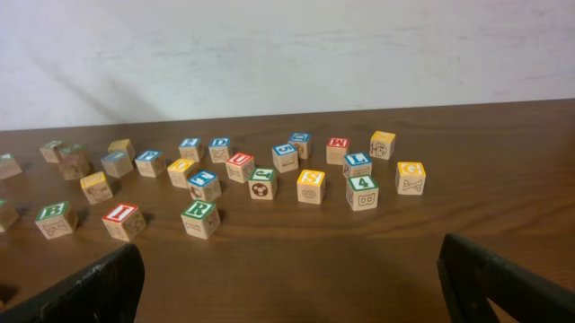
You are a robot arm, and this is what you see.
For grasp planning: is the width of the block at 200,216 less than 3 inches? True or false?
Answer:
True.
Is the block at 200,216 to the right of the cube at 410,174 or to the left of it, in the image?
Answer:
Left.
